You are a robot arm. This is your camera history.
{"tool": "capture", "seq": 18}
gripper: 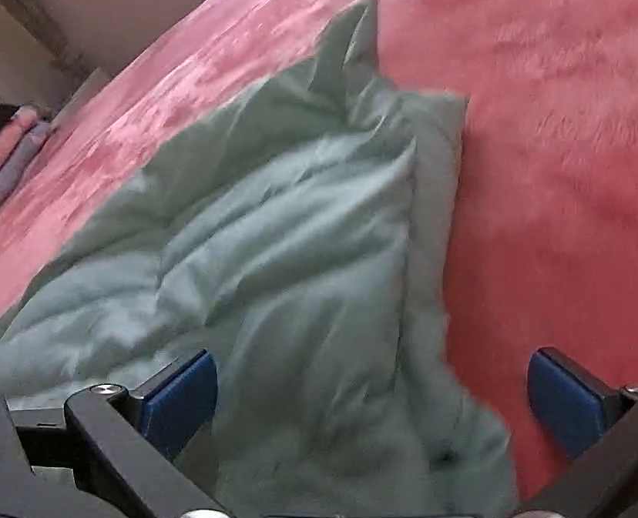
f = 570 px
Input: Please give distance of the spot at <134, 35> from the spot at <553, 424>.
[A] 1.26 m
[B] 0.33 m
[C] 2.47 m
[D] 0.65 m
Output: [C]
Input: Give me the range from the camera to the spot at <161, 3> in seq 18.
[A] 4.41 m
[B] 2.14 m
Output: [B]
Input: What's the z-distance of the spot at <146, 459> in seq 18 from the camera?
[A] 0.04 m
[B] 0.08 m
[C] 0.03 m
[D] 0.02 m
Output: [B]
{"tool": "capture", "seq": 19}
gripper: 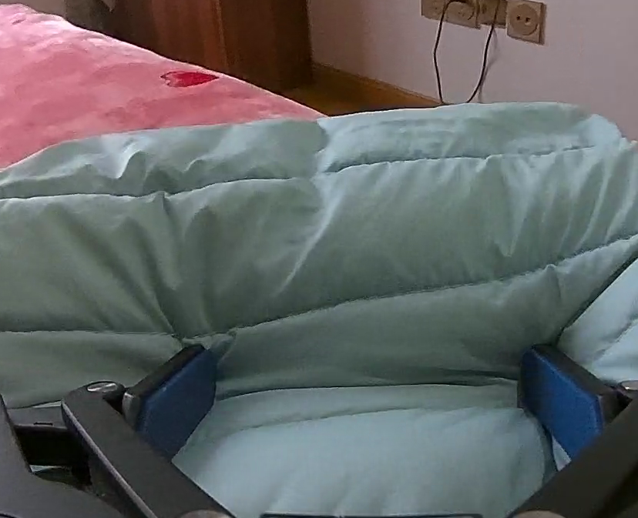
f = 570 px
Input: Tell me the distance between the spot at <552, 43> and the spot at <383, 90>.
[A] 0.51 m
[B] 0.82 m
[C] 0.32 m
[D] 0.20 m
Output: [A]
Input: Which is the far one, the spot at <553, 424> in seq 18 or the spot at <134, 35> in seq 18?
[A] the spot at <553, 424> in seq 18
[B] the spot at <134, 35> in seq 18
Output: [B]
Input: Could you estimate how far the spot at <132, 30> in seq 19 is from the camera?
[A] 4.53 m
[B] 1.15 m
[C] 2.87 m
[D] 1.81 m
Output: [D]
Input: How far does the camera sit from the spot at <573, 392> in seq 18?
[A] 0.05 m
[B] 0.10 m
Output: [B]
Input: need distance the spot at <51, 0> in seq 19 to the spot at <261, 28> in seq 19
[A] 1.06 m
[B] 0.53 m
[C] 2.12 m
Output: [A]
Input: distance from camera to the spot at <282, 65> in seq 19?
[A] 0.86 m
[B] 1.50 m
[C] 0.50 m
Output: [B]
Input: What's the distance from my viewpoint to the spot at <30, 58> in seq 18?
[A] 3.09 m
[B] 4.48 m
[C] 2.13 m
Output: [C]
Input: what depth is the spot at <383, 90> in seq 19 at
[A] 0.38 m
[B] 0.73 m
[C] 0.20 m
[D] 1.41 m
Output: [D]
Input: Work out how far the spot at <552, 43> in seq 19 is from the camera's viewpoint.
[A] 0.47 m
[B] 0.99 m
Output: [B]
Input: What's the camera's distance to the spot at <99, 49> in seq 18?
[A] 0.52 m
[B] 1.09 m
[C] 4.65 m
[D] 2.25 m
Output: [D]
